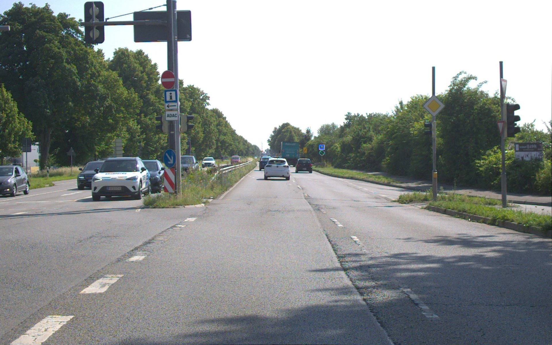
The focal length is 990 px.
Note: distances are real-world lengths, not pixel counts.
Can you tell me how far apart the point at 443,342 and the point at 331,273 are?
14.6ft

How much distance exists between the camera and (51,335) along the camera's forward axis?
8201 mm

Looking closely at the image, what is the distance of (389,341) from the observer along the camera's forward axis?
7944 millimetres

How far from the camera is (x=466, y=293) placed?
34.2ft

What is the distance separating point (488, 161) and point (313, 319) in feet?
158

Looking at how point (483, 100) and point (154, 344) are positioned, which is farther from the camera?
point (483, 100)

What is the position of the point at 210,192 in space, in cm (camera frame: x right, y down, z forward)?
(-232, 87, 3616)

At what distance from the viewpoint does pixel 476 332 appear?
8279 millimetres

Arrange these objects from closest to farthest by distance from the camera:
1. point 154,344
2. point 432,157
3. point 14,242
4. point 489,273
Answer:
1. point 154,344
2. point 489,273
3. point 14,242
4. point 432,157

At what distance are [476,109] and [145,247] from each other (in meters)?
44.5

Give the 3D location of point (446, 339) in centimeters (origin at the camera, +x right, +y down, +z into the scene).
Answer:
(139, 138, 799)

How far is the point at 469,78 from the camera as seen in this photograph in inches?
2330

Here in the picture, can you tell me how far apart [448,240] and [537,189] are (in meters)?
34.3

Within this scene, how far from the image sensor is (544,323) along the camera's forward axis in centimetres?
876

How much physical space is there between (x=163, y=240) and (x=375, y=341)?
959 centimetres

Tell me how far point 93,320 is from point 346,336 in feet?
7.85

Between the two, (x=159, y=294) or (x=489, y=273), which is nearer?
(x=159, y=294)

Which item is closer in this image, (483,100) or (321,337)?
(321,337)

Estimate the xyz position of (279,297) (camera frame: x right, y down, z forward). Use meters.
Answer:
(0.05, 1.33, 10.27)

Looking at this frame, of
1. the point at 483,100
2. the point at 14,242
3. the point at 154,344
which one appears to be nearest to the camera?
the point at 154,344

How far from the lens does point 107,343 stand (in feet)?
26.0

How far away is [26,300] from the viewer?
10342 millimetres

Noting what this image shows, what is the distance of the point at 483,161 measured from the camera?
2187 inches
